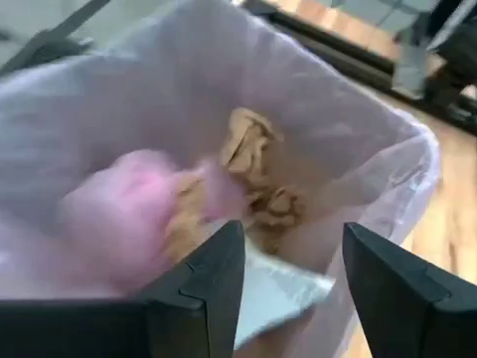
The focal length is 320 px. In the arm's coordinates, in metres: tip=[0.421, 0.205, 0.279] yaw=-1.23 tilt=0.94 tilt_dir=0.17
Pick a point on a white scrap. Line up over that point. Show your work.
White scrap: pixel (278, 291)
Spot straight below the gripper: (263, 286)
Error right in the picture ≈ 0.008 m
Error up in the picture ≈ -0.002 m
Picture right, in the arm's axes = (cos(yaw), sin(yaw)) = (cos(-1.23), sin(-1.23)) = (0.334, -0.942)
Picture up, in the arm's axes = (-sin(yaw), cos(yaw)) = (0.942, 0.334)
Move = error right · picture right + error up · picture up = 0.008 · (0.334, -0.942) + (-0.002) · (0.942, 0.334) = (0.001, -0.008) m
Target = tip + move = (0.421, 0.205) + (0.001, -0.008) = (0.422, 0.197) m
Length of the move = √(0.001² + (-0.008)²) = 0.008 m
Already lined up (within 0.02 m)? 0.008 < 0.02, so yes
